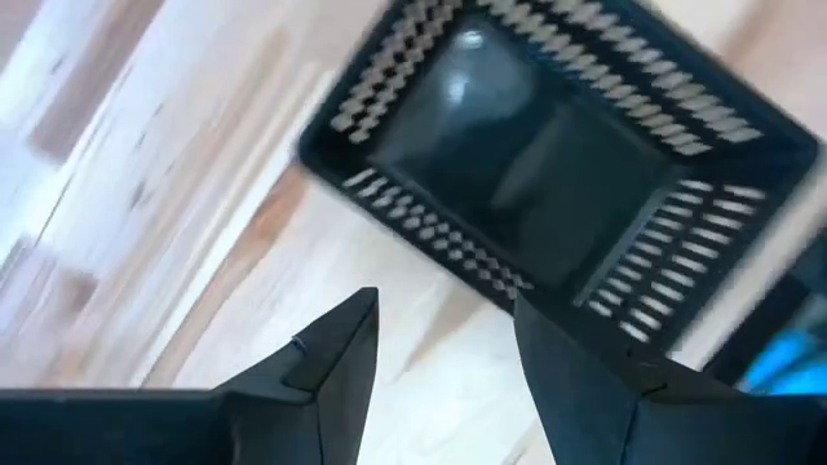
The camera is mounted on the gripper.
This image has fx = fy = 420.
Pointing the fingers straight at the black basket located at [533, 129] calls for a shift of 4.6 cm to the right and 3.5 cm up.
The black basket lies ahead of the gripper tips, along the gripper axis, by 11.0 cm.
